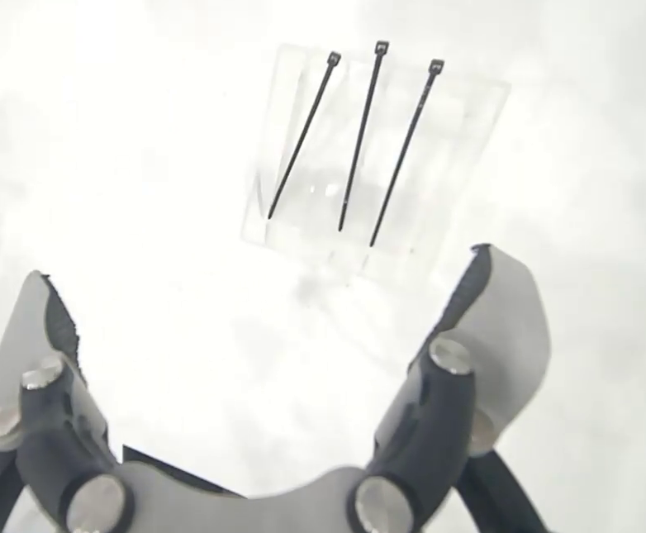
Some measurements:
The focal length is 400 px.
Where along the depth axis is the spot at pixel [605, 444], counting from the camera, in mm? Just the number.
244
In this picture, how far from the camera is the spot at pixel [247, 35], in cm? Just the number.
18.8
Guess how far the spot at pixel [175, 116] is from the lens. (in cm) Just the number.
20.9
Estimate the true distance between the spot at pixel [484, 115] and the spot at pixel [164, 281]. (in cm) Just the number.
21.4
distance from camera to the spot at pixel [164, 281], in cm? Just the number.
25.3
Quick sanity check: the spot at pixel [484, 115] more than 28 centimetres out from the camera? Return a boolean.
False
